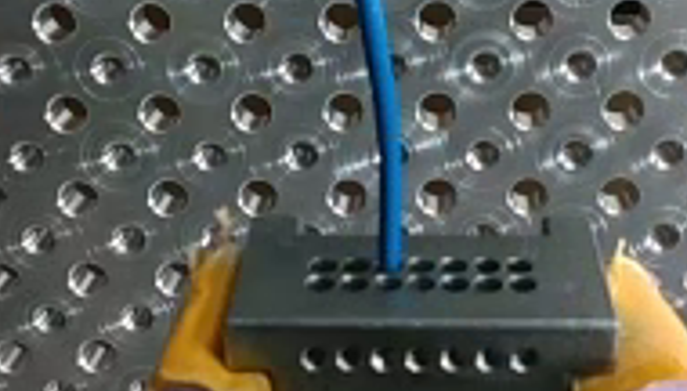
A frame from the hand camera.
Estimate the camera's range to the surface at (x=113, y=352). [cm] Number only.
26.5
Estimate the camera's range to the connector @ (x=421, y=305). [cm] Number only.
11.6
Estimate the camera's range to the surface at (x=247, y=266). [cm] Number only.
12.4
